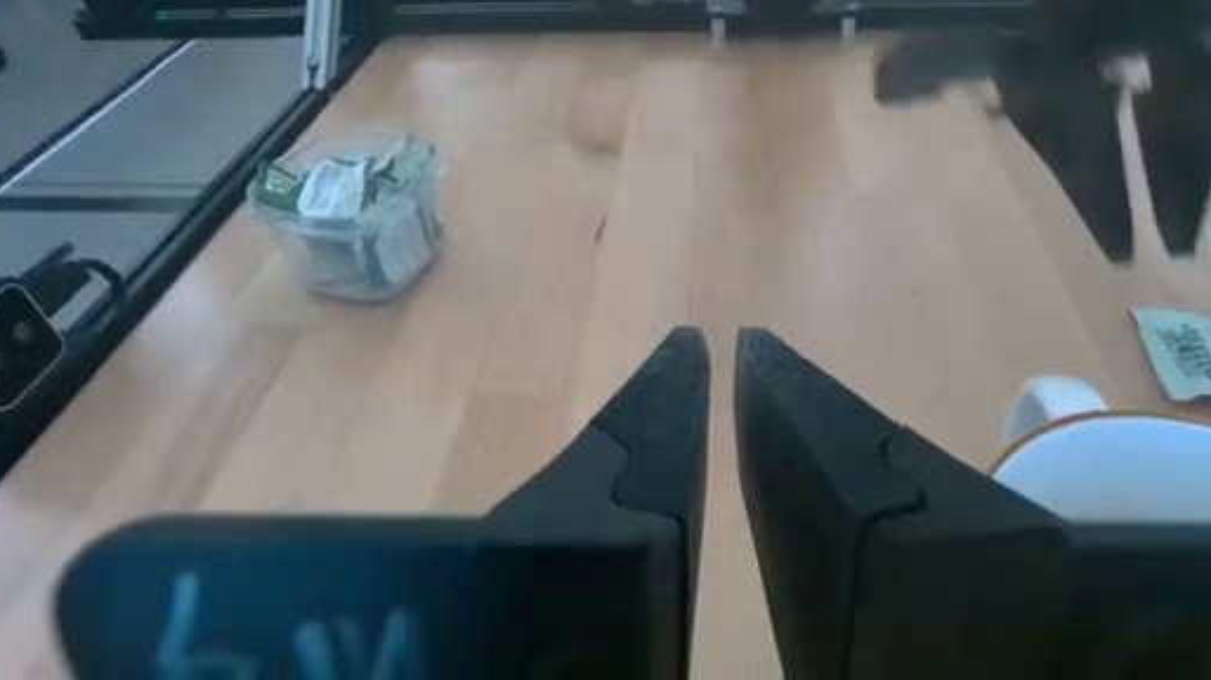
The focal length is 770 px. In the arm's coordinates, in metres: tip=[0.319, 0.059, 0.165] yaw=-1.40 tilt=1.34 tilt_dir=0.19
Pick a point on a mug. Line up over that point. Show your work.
Mug: at (1179, 480)
Going straight down, the gripper lands: below the picture
Gap right in the picture ≈ 0.103 m
Gap up in the picture ≈ 0.030 m
Picture right, in the arm's axes = (cos(yaw), sin(yaw)) = (cos(-1.40), sin(-1.40)) = (0.170, -0.985)
Picture up, in the arm's axes = (-sin(yaw), cos(yaw)) = (0.985, 0.170)
Move = gap right · picture right + gap up · picture up = 0.103 · (0.170, -0.985) + 0.030 · (0.985, 0.170) = (0.047, -0.096) m
New position = tip + move = (0.319, 0.059) + (0.047, -0.096) = (0.366, -0.037) m
Distance to move = √(0.047² + (-0.096)²) = 0.107 m
Lined up before moving (within 0.02 m)? 0.107 ≥ 0.02, so no
